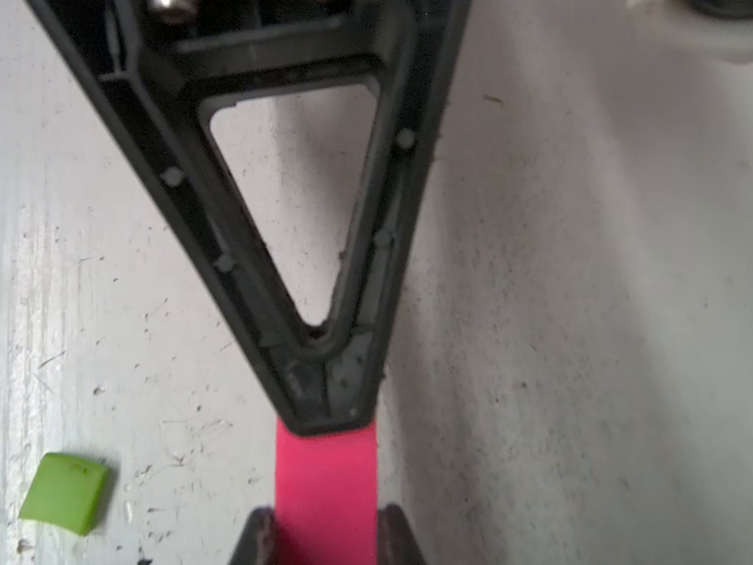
Measured across, the green USB cap near [61, 500] comes to 19 millimeters.
The camera is separated from the green USB cap near [61, 500] by 145 millimeters.
